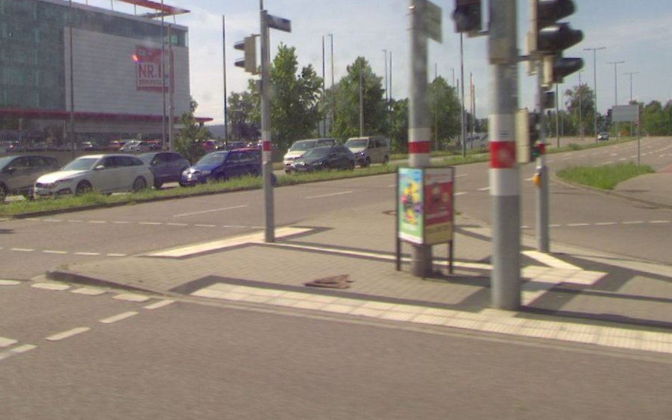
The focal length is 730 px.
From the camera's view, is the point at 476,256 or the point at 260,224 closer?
the point at 476,256

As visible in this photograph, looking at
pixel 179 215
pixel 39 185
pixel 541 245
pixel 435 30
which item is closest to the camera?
pixel 435 30

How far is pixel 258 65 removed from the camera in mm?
11525

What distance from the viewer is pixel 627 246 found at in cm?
1254

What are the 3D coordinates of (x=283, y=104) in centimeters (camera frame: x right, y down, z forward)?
(-482, -917, 6641)

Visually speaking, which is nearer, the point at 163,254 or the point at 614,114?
the point at 163,254

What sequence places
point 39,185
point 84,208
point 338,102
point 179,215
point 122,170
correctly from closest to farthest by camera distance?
point 179,215 → point 84,208 → point 39,185 → point 122,170 → point 338,102

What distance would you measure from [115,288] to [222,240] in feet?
13.8

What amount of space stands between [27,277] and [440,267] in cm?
508

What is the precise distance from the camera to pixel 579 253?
37.8 ft

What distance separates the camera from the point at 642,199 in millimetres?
20840

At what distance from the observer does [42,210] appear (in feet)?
56.6

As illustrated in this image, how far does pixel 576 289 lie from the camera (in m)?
8.63

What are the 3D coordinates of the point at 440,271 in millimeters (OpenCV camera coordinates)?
(1202, 703, 9203)

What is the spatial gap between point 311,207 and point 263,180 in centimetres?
930

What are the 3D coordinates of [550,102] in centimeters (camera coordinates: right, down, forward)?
(301, -149, 1108)

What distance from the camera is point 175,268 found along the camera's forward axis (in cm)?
900

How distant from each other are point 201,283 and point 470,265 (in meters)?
3.73

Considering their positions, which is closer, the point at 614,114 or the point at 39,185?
the point at 39,185

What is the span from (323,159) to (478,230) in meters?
22.3

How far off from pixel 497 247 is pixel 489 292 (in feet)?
12.6

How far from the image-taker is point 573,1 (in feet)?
22.5

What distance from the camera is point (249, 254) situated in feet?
33.8
